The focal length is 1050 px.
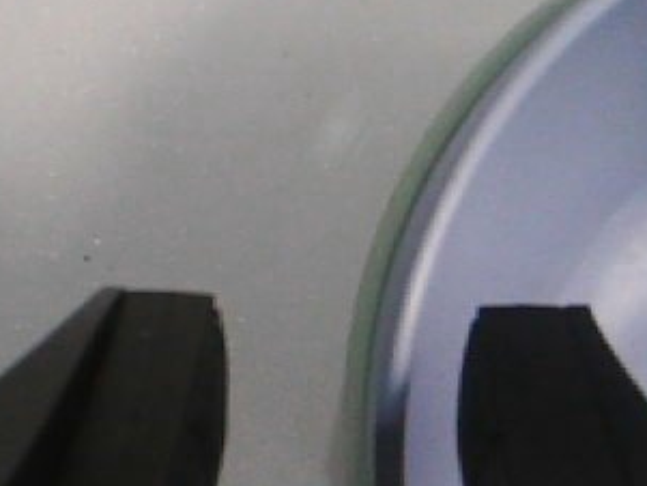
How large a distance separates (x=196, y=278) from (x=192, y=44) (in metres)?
0.041

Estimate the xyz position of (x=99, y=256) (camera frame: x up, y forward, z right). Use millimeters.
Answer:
(-2, 187, -39)

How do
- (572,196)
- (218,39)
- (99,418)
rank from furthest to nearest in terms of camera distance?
(218,39), (572,196), (99,418)

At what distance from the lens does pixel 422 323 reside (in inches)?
5.65

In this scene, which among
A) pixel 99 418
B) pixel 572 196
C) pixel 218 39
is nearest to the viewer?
pixel 99 418

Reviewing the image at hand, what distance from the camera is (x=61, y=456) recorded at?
8.9 centimetres

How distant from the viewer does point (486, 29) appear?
0.616 feet

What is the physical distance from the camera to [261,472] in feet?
0.638

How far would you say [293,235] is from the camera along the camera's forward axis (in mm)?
189

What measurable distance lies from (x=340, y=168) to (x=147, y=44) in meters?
0.041

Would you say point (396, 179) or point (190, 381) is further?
point (396, 179)

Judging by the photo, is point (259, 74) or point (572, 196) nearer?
point (572, 196)

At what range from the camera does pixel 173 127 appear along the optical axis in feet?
0.608

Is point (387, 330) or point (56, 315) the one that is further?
point (56, 315)

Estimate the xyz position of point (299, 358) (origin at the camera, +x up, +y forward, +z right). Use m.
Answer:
(-0.020, 0.192, -0.004)

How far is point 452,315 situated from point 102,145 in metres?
0.071

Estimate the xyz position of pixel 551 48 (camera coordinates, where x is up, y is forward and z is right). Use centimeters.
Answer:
(2.2, 11.8, 2.6)

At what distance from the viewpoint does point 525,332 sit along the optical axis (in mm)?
111

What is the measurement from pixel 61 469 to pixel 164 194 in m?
0.102

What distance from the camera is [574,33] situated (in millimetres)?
119

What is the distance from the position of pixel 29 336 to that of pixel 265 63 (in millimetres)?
63

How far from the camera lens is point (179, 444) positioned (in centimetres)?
9.3

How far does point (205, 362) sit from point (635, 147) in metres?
0.087
